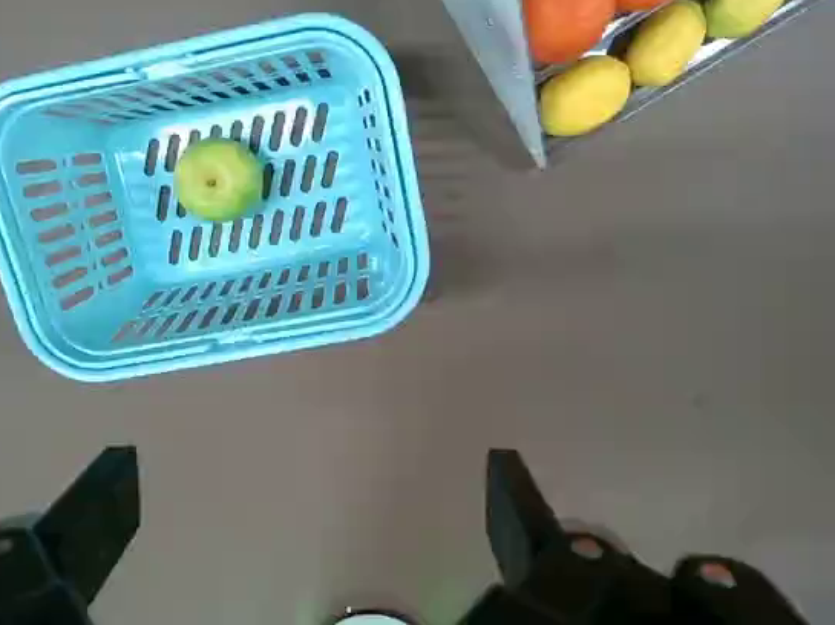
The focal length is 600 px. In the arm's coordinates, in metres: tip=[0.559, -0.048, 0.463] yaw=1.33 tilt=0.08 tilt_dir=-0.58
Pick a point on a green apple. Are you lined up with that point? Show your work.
Green apple: at (219, 179)
Spot straight below the gripper: (359, 223)
Offset right in the picture ~ -0.125 m
Offset up in the picture ~ 0.050 m
Picture right, in the arm's axes = (cos(yaw), sin(yaw)) = (cos(1.33), sin(1.33)) = (0.238, 0.971)
Picture up, in the arm's axes = (-sin(yaw), cos(yaw)) = (-0.971, 0.238)
Move = offset right * picture right + offset up * picture up = -0.125 * (0.238, 0.971) + 0.050 * (-0.971, 0.238) = (-0.078, -0.109) m
Target = tip + move = (0.559, -0.048) + (-0.078, -0.109) = (0.481, -0.157) m
Distance to move = sqrt((-0.078)**2 + (-0.109)**2) = 0.134 m
Lined up (within 0.02 m)? 0.134 >= 0.02, so no
